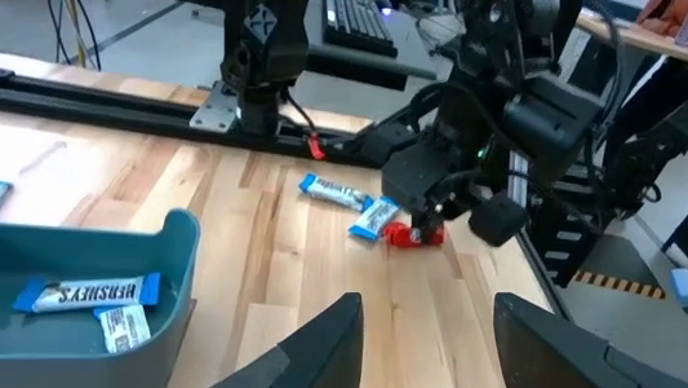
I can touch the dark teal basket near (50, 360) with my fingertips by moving 19 cm to the left, 8 cm down and 8 cm forward.
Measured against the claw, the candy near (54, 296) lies left.
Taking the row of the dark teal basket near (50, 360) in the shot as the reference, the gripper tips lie above it.
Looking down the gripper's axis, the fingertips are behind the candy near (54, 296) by 18 cm.
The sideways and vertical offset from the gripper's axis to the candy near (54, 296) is 27 cm to the left and 10 cm down.
